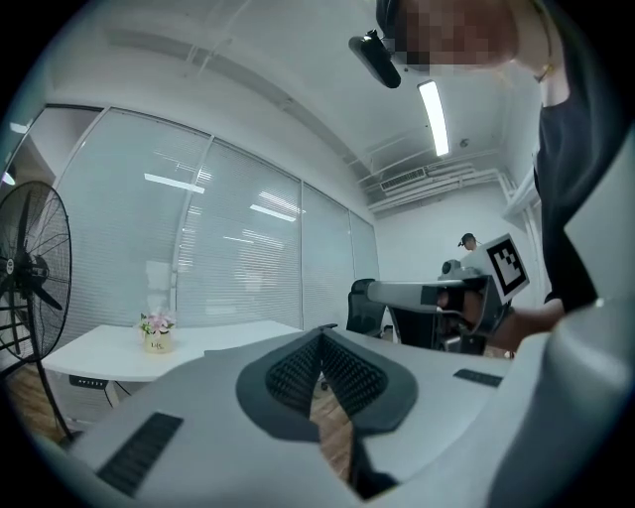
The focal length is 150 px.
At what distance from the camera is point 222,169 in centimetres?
104.6

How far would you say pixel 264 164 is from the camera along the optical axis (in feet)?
4.488

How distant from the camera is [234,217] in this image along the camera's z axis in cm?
109.6

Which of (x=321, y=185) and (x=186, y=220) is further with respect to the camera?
(x=321, y=185)

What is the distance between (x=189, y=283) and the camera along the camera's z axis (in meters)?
0.792

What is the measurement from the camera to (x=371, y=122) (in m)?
1.798

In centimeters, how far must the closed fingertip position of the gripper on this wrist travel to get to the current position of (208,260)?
112.3

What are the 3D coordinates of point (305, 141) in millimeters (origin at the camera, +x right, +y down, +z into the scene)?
(-202, -1694, 1901)

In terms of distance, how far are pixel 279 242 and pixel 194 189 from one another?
836 mm

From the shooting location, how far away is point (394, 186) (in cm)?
248.6

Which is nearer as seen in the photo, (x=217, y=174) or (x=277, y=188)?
(x=217, y=174)

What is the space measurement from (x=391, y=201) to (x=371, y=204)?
44.9 cm

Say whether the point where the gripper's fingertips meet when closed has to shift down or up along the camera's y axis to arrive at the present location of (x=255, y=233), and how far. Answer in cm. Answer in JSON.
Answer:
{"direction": "up", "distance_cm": 23.8}

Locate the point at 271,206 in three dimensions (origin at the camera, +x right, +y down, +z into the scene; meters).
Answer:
(-0.457, -0.468, 1.370)

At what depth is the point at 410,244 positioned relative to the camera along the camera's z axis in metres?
2.767

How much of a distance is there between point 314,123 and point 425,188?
2.252 meters

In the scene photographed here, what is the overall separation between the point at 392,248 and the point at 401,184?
4.296 ft

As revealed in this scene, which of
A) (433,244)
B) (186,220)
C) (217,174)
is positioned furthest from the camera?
(433,244)

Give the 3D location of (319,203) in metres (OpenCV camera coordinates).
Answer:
(0.017, -0.685, 1.928)

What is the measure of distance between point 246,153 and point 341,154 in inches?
78.09

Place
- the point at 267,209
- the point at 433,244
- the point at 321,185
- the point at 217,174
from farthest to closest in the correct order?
1. the point at 433,244
2. the point at 321,185
3. the point at 267,209
4. the point at 217,174

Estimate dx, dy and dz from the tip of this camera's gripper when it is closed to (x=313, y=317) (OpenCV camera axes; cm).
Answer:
(-6.8, 60.5, 140.7)

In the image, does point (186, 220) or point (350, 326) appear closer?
point (186, 220)

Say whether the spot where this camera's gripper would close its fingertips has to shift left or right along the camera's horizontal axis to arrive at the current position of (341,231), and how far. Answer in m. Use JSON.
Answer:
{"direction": "right", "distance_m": 0.335}

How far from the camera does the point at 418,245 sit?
8.740 ft

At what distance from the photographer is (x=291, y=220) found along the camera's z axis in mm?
1523

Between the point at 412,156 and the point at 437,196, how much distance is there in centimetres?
105.9
